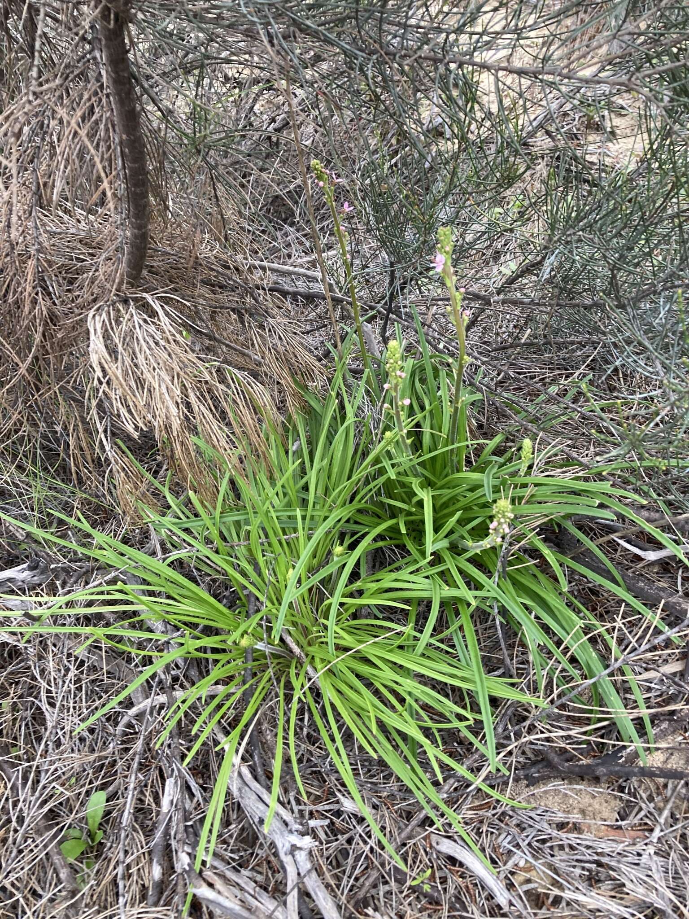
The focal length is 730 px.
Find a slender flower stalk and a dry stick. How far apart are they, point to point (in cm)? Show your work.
Slender flower stalk: pixel (461, 339), depth ≈ 57.1 cm
Dry stick: pixel (308, 203), depth ≈ 61.8 cm
Gap across the image ≈ 17.3 cm
Depth gap = 61.8 − 57.1 = 4.7 cm
Straight-line distance = √(gap across the image² + depth gap²) = √(17.3² + 4.7²) = 17.9 cm
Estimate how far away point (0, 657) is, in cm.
72.2
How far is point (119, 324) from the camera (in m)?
0.620
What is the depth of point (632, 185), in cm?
69.3
